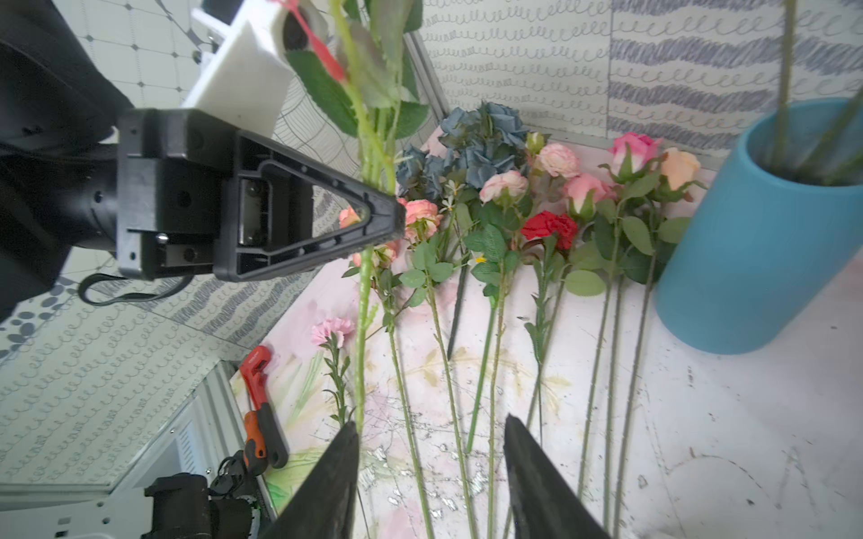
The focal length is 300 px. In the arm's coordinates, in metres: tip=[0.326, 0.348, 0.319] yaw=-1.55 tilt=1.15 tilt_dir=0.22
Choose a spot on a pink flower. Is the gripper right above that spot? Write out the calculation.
Pink flower: at (510, 180)
Where the gripper would land: (542, 485)
Error right in the image ≈ 0.038 m, ignoring height (the point only appears left of the landing spot because of the viewpoint)
Error up in the image ≈ 0.338 m
Image right, in the arm's axes = (cos(yaw), sin(yaw)) = (cos(-1.55), sin(-1.55)) = (0.021, -1.000)
Image up, in the arm's axes = (-sin(yaw), cos(yaw)) = (1.000, 0.021)
Move = error right * image right + error up * image up = 0.038 * (0.021, -1.000) + 0.338 * (1.000, 0.021) = (0.339, -0.031) m
New position = tip + move = (0.326, 0.348) + (0.339, -0.031) = (0.665, 0.317) m
Distance to move = sqrt(0.339^2 + (-0.031)^2) = 0.340 m
Lined up (within 0.02 m)? 0.340 >= 0.02, so no
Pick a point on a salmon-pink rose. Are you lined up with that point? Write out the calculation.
Salmon-pink rose: at (681, 165)
Where the gripper would land: (542, 485)
Error right in the image ≈ 0.232 m
Error up in the image ≈ 0.292 m
Image right, in the arm's axes = (cos(yaw), sin(yaw)) = (cos(-1.55), sin(-1.55)) = (0.021, -1.000)
Image up, in the arm's axes = (-sin(yaw), cos(yaw)) = (1.000, 0.021)
Move = error right * image right + error up * image up = 0.232 * (0.021, -1.000) + 0.292 * (1.000, 0.021) = (0.297, -0.226) m
New position = tip + move = (0.326, 0.348) + (0.297, -0.226) = (0.623, 0.122) m
Distance to move = sqrt(0.297^2 + (-0.226)^2) = 0.373 m
Lined up (within 0.02 m)? 0.373 >= 0.02, so no
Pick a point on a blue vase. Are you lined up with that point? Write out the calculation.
Blue vase: at (774, 234)
Where the gripper would land: (542, 485)
Error right in the image ≈ 0.179 m
Error up in the image ≈ 0.107 m
Image right, in the arm's axes = (cos(yaw), sin(yaw)) = (cos(-1.55), sin(-1.55)) = (0.021, -1.000)
Image up, in the arm's axes = (-sin(yaw), cos(yaw)) = (1.000, 0.021)
Move = error right * image right + error up * image up = 0.179 * (0.021, -1.000) + 0.107 * (1.000, 0.021) = (0.111, -0.177) m
New position = tip + move = (0.326, 0.348) + (0.111, -0.177) = (0.437, 0.171) m
Distance to move = sqrt(0.111^2 + (-0.177)^2) = 0.209 m
Lined up (within 0.02 m)? 0.209 >= 0.02, so no
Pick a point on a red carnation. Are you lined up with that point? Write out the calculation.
Red carnation: at (546, 223)
Where the gripper would land: (542, 485)
Error right in the image ≈ 0.069 m
Error up in the image ≈ 0.258 m
Image right, in the arm's axes = (cos(yaw), sin(yaw)) = (cos(-1.55), sin(-1.55)) = (0.021, -1.000)
Image up, in the arm's axes = (-sin(yaw), cos(yaw)) = (1.000, 0.021)
Move = error right * image right + error up * image up = 0.069 * (0.021, -1.000) + 0.258 * (1.000, 0.021) = (0.259, -0.064) m
New position = tip + move = (0.326, 0.348) + (0.259, -0.064) = (0.585, 0.284) m
Distance to move = sqrt(0.259^2 + (-0.064)^2) = 0.267 m
Lined up (within 0.02 m)? 0.267 >= 0.02, so no
